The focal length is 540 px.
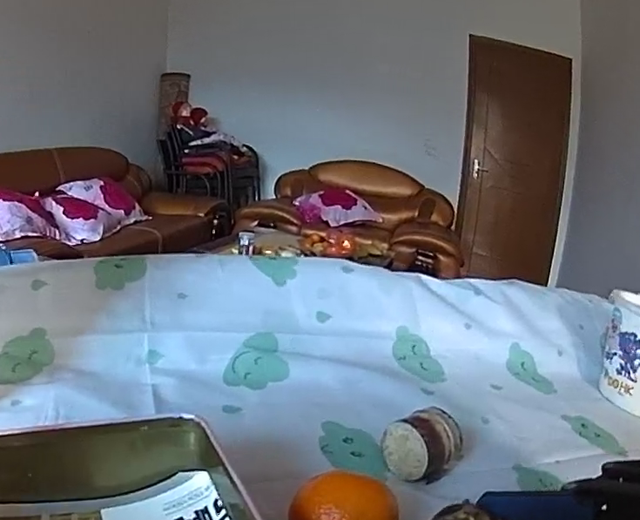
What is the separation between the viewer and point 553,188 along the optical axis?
165.15 inches

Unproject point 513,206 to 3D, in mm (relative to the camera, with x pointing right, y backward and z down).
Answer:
(1632, -4289, -519)

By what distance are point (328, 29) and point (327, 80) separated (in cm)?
47.0

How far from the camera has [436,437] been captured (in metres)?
0.28

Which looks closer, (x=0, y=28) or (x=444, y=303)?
(x=444, y=303)

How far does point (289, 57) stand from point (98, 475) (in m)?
4.55

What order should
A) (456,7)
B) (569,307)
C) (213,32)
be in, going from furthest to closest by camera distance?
(213,32), (456,7), (569,307)

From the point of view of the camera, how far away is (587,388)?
47.6 centimetres

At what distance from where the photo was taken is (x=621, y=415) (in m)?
0.43

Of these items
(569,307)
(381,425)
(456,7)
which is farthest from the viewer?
(456,7)

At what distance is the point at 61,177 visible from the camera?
2.88 m

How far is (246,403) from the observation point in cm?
33.9

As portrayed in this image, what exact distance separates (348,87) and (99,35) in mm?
1983

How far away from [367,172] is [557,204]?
5.438ft

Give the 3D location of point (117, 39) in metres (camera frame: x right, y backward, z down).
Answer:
(-1.441, -3.822, -1.852)

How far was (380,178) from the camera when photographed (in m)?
4.02

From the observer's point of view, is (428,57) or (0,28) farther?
(428,57)

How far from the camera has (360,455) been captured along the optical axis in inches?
11.67

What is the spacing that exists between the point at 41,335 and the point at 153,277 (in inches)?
4.11

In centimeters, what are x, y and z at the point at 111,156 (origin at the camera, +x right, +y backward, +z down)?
(-138.6, -347.7, -77.3)

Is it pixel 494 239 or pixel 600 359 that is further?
pixel 494 239

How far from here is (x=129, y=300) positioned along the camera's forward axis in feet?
1.31

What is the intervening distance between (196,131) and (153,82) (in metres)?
0.71
